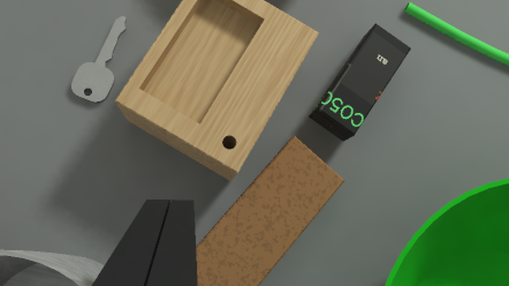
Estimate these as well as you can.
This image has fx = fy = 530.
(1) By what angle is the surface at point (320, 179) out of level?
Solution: approximately 0 deg
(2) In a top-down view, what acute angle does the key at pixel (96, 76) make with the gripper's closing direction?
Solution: approximately 70 deg
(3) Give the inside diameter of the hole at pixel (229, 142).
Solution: approximately 0.6 cm
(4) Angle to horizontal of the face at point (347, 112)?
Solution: approximately 0 deg
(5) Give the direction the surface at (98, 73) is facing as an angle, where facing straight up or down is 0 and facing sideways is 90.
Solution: approximately 1 deg
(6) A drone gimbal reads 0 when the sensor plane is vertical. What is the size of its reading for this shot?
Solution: approximately 80 deg
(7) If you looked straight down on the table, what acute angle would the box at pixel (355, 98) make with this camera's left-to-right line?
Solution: approximately 55 deg
